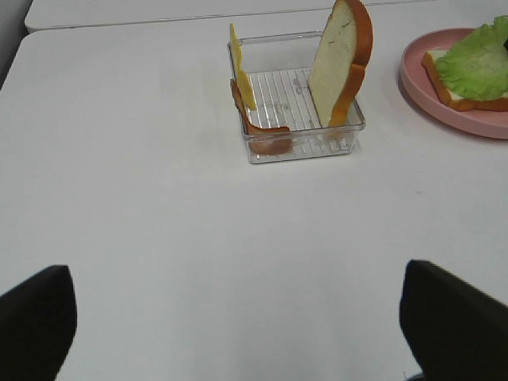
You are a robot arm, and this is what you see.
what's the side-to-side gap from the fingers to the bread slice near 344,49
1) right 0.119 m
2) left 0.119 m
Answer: 1) right 0.119 m
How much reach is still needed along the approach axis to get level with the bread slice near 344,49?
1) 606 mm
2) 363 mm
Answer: 2) 363 mm
